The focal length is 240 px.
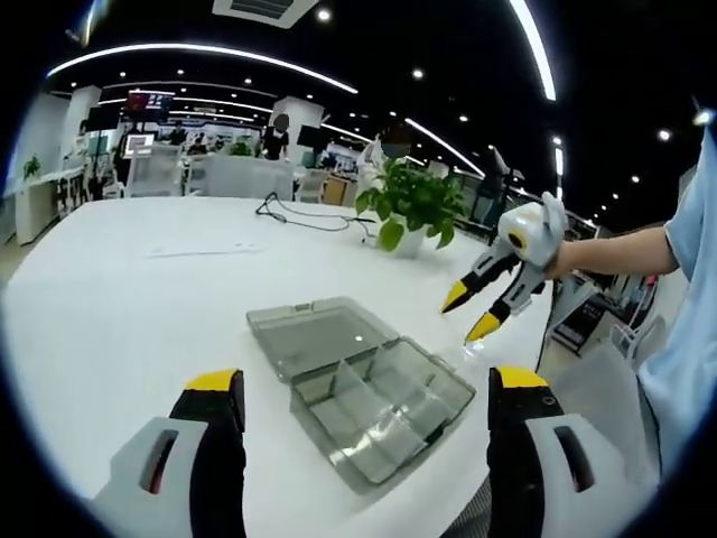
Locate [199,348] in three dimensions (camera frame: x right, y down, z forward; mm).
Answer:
(-190, 93, 213)

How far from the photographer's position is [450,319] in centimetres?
44.9

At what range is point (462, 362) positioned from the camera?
0.329 m

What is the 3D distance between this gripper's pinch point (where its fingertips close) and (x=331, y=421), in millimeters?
123

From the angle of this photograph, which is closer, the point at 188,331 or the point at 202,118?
the point at 188,331

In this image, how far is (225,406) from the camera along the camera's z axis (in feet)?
0.203

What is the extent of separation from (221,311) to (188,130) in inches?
258.14

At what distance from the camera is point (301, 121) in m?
4.656

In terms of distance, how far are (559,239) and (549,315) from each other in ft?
2.321

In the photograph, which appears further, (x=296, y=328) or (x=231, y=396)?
(x=296, y=328)

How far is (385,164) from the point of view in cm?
71.8

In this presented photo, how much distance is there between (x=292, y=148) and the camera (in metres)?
3.623

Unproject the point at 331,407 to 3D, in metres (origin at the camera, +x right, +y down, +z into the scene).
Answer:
(-0.034, 0.141, 0.208)

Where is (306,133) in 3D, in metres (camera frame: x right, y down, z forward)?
(-0.949, -2.183, 3.337)

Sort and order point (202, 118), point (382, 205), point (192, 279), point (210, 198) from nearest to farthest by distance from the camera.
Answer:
point (192, 279), point (382, 205), point (210, 198), point (202, 118)

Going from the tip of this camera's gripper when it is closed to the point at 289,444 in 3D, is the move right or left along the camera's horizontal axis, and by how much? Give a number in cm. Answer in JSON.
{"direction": "left", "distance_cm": 6.9}

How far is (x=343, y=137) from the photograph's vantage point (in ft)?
16.745

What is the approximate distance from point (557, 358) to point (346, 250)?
8.226ft

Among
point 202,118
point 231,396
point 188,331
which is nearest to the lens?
point 231,396

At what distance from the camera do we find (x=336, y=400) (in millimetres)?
217

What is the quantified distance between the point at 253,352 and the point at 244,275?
190 millimetres

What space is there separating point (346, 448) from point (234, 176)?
1166 mm

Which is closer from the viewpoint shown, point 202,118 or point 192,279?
point 192,279

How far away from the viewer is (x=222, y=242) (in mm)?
480

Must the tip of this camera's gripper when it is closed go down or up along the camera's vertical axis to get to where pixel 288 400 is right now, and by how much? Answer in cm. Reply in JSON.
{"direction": "down", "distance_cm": 7.4}

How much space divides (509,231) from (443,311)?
0.139 metres

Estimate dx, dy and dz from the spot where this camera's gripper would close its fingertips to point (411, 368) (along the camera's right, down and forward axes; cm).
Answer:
(5.5, 6.7, 15.7)
